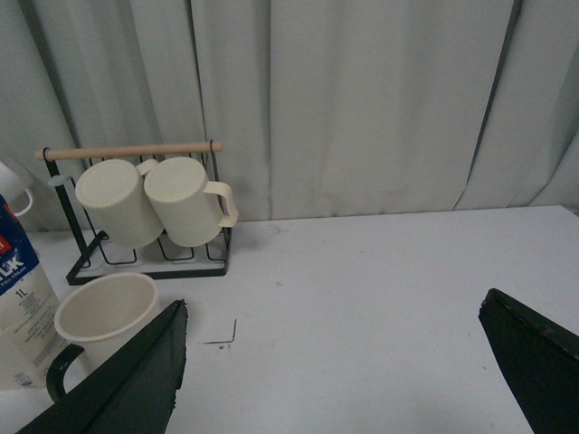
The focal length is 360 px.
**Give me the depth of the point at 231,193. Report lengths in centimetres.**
about 44.4 cm

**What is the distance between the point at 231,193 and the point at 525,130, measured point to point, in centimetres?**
about 46.4 cm

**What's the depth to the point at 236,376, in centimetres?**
about 37.7 cm

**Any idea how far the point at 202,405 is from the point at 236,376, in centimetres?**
about 4.4 cm

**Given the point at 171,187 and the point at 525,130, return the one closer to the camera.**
the point at 171,187

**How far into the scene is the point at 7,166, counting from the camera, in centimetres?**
about 47.8 cm

